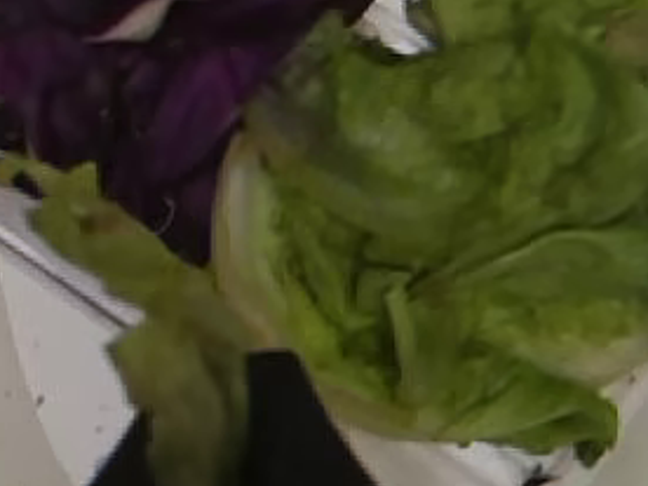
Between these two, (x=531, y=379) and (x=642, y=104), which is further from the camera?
(x=531, y=379)

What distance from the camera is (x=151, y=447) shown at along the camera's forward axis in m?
0.10

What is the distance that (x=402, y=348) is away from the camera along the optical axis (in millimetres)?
243

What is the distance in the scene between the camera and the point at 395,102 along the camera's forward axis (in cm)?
24.4

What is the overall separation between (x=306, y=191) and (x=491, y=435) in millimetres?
65

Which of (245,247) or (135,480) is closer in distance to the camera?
(135,480)

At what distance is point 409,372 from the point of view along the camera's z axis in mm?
243

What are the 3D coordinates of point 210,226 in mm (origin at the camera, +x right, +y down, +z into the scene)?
(-25, -4, 255)

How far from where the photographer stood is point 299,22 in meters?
0.24

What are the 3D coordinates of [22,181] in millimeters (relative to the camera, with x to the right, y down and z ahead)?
(-66, -13, 247)

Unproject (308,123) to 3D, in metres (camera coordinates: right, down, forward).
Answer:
(-0.003, -0.026, 0.249)

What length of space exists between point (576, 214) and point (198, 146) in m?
0.08

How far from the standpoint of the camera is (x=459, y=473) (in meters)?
0.28

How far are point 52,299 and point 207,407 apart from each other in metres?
0.18

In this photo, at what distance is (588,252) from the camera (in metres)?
0.25

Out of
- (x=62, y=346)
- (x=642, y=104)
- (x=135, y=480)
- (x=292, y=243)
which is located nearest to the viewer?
(x=135, y=480)

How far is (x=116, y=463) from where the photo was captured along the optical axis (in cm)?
9.4

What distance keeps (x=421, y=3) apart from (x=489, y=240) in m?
0.06

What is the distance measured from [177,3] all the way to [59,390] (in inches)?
4.04

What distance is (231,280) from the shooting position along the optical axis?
25.0cm

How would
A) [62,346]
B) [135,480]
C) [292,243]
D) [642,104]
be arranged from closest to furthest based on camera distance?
[135,480] → [642,104] → [292,243] → [62,346]

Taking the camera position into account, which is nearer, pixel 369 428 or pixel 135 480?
pixel 135 480
